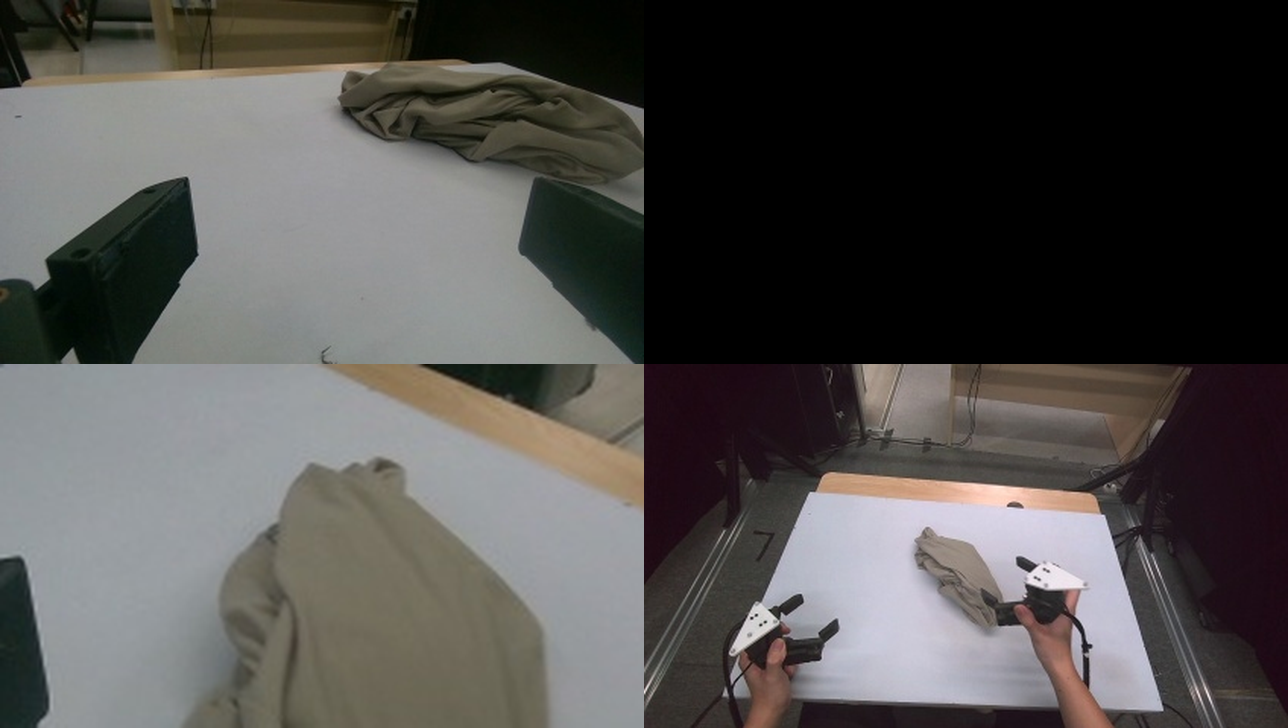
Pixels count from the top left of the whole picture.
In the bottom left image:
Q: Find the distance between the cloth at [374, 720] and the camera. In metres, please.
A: approx. 0.232 metres
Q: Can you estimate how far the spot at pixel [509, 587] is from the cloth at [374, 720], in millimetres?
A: approx. 107 millimetres
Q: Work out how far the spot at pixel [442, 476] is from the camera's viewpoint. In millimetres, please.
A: approx. 411 millimetres
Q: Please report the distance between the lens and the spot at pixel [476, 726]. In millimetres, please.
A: approx. 243 millimetres
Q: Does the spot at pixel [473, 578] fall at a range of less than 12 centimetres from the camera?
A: no
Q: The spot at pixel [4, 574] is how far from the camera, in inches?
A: approx. 3.1 inches
